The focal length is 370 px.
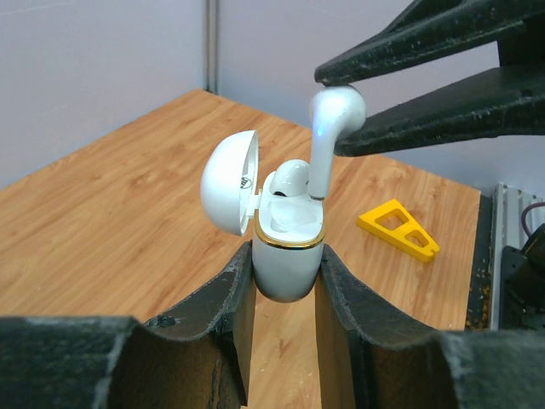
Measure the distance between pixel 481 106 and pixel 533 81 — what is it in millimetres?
15

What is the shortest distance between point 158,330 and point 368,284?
0.490 m

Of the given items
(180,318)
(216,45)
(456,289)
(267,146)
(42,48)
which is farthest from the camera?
(216,45)

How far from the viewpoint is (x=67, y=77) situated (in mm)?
624

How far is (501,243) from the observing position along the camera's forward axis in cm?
61.8

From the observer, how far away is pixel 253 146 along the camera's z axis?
0.391 ft

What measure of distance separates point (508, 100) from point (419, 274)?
0.508 m

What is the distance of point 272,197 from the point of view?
115mm

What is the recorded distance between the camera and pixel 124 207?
590mm

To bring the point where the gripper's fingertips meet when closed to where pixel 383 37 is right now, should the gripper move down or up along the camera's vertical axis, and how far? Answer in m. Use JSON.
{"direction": "up", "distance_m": 0.063}

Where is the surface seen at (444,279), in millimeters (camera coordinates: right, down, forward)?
(261, 114, 542)

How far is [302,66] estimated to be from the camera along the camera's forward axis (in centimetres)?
83.2

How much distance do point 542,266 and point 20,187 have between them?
77.3 centimetres

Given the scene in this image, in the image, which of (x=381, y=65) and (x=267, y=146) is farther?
(x=267, y=146)

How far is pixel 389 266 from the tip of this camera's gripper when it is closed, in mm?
444

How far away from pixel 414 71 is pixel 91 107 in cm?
62.0

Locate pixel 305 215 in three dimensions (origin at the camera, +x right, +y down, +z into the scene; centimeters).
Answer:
(1.0, 0.3, 11.1)

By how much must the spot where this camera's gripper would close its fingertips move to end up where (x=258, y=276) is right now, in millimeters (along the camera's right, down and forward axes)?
(-11, 4, -33)

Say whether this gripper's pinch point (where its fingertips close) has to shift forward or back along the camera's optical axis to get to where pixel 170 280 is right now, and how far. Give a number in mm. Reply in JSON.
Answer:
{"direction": "forward", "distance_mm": 344}

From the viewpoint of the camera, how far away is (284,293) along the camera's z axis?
0.373 ft

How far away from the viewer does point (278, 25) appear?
2.652 ft

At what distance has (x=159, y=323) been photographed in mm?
73

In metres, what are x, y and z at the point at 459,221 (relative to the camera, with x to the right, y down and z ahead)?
(0.340, 0.032, 0.650)

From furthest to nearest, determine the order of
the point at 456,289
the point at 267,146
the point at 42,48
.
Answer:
the point at 267,146 → the point at 42,48 → the point at 456,289

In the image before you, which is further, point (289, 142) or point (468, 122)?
point (289, 142)

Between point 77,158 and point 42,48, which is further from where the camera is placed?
point 77,158

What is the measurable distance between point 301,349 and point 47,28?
0.587 metres
